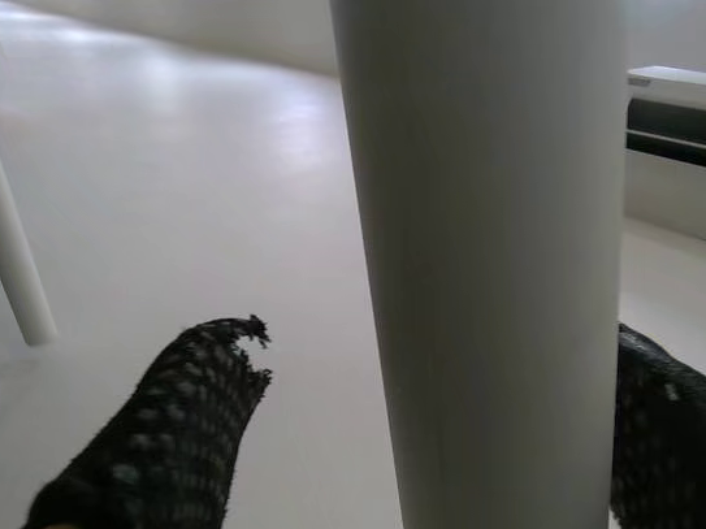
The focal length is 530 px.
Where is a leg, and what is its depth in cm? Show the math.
Position in the image: (485, 299)
Opposite edges: (373, 311), (618, 311)
Apparent span = 618 − 373 = 245 px
True span ≈ 3.3 cm
Distance from the camera = focal length × true span ÷ apparent span = 530 × 3.3 ÷ 245 = 7.1 cm
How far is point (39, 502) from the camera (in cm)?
6.0
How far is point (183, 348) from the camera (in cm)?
8.1
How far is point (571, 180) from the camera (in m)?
0.062
